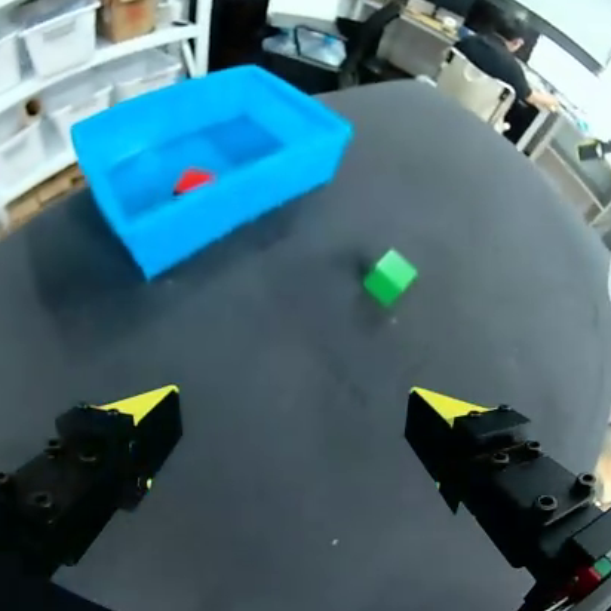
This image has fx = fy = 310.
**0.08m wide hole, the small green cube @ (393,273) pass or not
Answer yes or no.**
Yes

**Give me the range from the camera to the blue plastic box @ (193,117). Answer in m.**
0.316m

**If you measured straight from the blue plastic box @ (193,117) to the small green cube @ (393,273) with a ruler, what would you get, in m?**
0.276m

